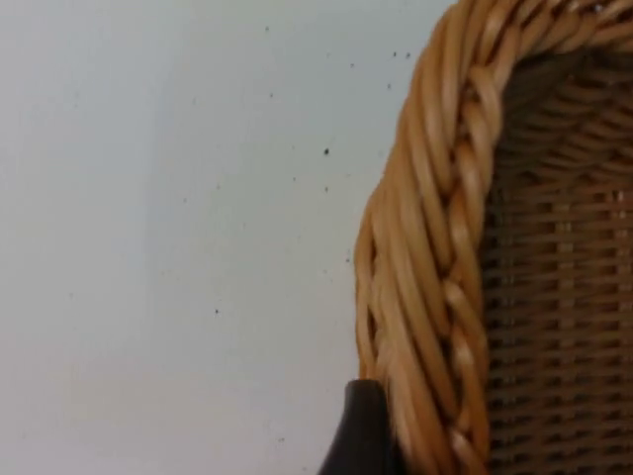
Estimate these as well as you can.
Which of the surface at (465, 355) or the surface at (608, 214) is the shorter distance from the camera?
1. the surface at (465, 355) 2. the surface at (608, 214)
1
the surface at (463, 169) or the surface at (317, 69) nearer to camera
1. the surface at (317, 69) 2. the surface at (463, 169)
2
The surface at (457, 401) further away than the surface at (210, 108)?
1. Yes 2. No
2
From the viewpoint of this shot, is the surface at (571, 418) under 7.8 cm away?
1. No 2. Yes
1
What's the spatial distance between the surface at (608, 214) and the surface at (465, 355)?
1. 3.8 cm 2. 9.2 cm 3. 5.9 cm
2
